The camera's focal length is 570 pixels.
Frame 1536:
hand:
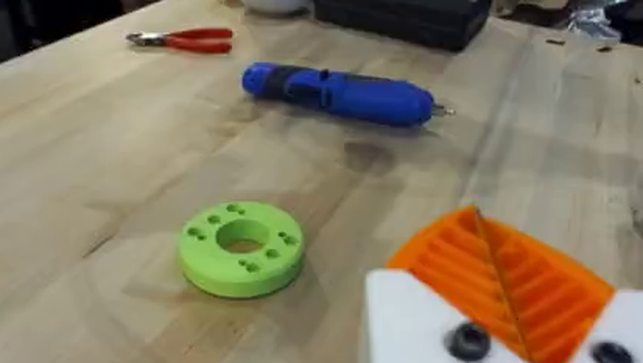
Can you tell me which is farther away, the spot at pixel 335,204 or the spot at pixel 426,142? the spot at pixel 426,142
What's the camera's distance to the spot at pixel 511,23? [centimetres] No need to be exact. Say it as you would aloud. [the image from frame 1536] eighty-nine centimetres
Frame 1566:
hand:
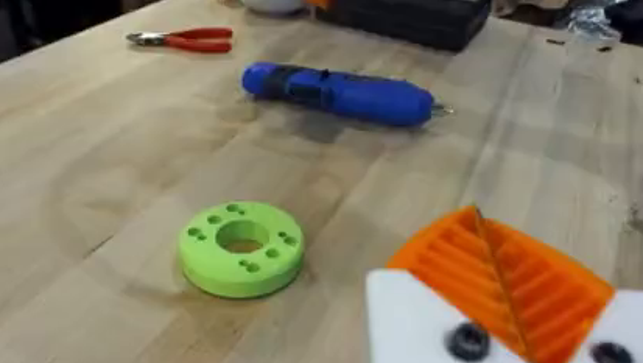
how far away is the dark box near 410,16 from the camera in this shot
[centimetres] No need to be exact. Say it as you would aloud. seventy-eight centimetres
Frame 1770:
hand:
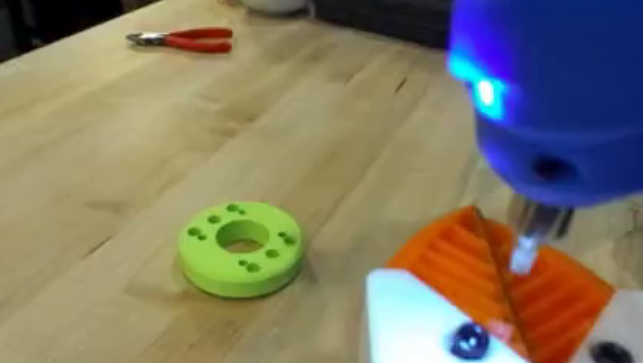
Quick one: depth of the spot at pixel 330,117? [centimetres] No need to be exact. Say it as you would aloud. sixty centimetres
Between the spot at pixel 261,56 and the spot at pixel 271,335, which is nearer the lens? the spot at pixel 271,335
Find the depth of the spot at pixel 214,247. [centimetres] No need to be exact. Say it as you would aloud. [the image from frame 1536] thirty-nine centimetres
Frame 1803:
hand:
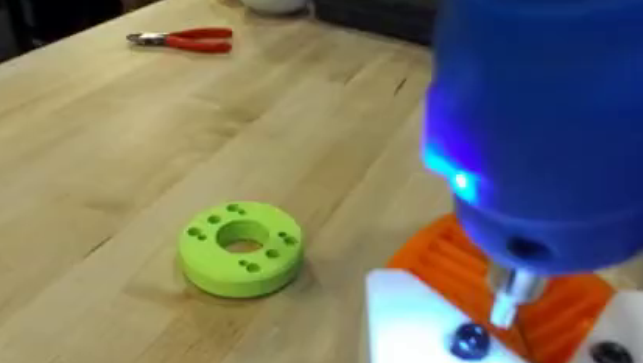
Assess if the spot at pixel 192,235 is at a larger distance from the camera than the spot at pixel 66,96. no
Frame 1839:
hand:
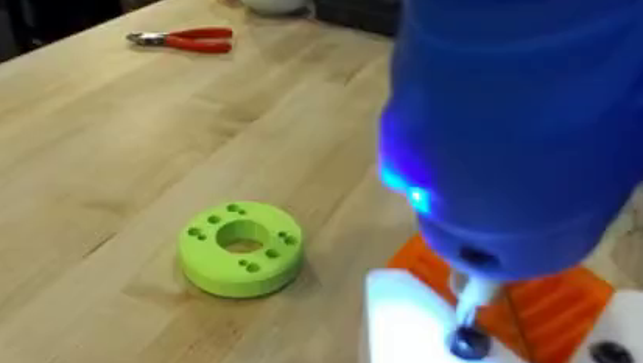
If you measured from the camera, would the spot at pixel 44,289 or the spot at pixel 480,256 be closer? the spot at pixel 480,256
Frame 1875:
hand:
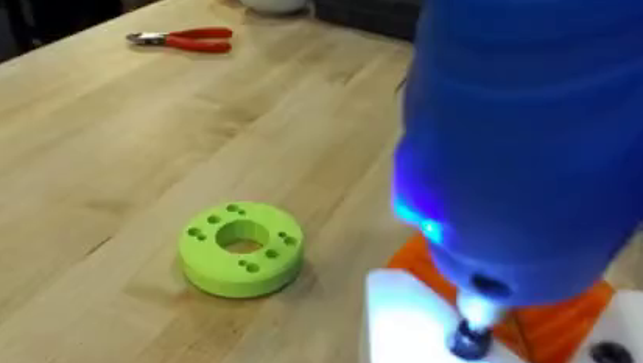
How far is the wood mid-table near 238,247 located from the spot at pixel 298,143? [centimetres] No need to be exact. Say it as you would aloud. sixteen centimetres
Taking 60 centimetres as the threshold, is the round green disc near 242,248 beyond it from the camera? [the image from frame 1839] no
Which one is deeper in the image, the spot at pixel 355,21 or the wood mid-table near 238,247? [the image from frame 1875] the spot at pixel 355,21
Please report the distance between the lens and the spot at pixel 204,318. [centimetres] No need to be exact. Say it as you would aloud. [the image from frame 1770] thirty-six centimetres
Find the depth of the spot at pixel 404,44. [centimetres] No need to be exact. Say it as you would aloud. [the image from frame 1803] seventy-nine centimetres
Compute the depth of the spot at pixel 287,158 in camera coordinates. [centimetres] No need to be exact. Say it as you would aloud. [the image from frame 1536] fifty-three centimetres
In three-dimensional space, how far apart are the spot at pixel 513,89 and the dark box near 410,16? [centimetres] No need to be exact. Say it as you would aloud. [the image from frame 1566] eighteen centimetres
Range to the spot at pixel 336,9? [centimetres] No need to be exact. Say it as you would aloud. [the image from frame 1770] eighty-three centimetres
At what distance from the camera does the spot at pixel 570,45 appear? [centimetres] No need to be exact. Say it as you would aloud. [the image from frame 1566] eighty-three centimetres
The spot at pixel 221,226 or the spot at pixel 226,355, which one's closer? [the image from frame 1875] the spot at pixel 226,355
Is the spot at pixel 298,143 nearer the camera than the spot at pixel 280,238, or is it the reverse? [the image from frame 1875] the spot at pixel 280,238
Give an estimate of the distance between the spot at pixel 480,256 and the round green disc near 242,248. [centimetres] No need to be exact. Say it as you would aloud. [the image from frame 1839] thirty-two centimetres
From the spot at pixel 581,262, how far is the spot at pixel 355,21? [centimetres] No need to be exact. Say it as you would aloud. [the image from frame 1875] seventy-six centimetres
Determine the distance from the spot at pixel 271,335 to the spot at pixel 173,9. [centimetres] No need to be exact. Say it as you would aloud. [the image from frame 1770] sixty-three centimetres
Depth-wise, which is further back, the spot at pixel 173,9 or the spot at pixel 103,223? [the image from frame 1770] the spot at pixel 173,9
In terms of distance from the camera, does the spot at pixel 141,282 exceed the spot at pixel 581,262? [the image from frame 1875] yes
